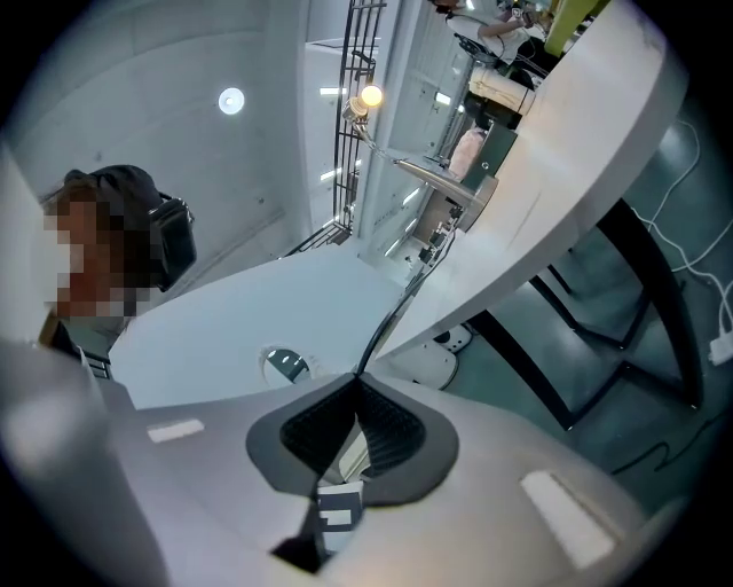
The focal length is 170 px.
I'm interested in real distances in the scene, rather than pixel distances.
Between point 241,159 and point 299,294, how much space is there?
4401 mm

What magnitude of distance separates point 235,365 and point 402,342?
6.618 ft

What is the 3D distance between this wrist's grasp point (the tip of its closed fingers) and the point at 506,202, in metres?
0.246

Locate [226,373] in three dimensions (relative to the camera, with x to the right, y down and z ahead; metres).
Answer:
(-1.429, 0.885, 1.454)

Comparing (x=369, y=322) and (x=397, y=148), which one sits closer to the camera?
(x=369, y=322)

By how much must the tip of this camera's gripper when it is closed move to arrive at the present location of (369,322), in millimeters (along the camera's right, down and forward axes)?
(99, 339, 1911)

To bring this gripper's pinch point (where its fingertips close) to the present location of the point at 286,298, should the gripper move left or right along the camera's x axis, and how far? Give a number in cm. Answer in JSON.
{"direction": "left", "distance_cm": 89.8}

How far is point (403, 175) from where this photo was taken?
162.45 inches

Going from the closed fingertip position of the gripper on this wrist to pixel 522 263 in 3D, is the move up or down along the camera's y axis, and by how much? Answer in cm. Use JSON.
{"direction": "up", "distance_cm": 6.8}

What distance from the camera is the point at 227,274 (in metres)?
5.239

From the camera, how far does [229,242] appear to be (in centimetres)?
472.5

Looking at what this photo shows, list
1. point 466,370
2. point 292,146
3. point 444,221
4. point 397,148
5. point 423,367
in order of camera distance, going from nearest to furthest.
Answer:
1. point 466,370
2. point 423,367
3. point 397,148
4. point 292,146
5. point 444,221

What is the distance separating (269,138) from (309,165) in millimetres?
1619

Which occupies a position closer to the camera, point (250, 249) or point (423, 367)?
point (423, 367)

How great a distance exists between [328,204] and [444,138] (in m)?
5.421

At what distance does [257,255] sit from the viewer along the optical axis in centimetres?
591.6

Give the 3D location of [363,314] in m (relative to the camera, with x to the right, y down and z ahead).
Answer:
(0.025, 0.302, 2.058)

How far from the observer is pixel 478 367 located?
105.7cm

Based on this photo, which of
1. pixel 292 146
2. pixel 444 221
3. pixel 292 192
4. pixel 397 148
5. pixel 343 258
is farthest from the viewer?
pixel 444 221

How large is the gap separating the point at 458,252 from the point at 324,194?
721.5 cm

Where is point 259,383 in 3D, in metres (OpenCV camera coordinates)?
(-1.038, 0.958, 1.492)

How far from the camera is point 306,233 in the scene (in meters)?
6.365

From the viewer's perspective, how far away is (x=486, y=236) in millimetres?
176

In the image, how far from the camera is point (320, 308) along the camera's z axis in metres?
2.015

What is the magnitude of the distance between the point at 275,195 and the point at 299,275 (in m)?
4.557

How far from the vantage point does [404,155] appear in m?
2.500

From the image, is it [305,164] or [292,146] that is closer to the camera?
[292,146]
